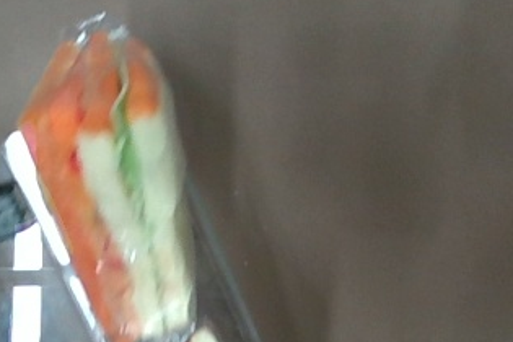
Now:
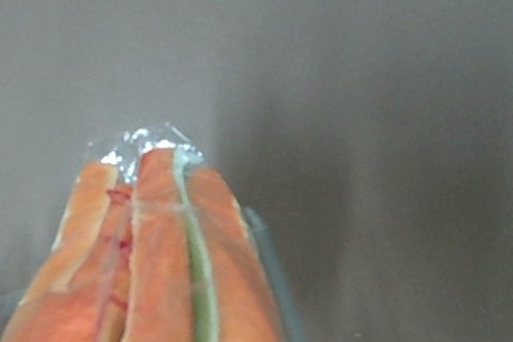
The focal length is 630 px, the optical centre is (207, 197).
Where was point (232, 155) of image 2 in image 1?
hidden
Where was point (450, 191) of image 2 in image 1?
[298, 77]
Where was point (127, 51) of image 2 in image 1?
out of view
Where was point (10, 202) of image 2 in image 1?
out of view
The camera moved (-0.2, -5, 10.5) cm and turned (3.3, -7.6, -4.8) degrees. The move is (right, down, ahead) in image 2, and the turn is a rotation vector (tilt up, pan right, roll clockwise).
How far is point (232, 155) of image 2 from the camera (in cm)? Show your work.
Same point in image 1: hidden, so can't triangulate
Estimated depth ≈ 35.7 cm
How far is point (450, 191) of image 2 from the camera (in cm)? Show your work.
Same point in image 1: (298, 77)
Lens distortion: small
With the camera's turn undone = (298, 77) rotated by (-3.3, 7.6, 4.8) degrees = (393, 123)
Parallax in y = 123 - 191 = -68 px
Pixels from centre = 123 - 197 = -74 px
Depth = (focal length · move down - pixels from centre · move ahead) / parallax = (630 · (-5) - (-74) · 10.5) / (-68) = (-3150 - (-777)) / (-68) = -2373 / (-68) = 34.9 cm
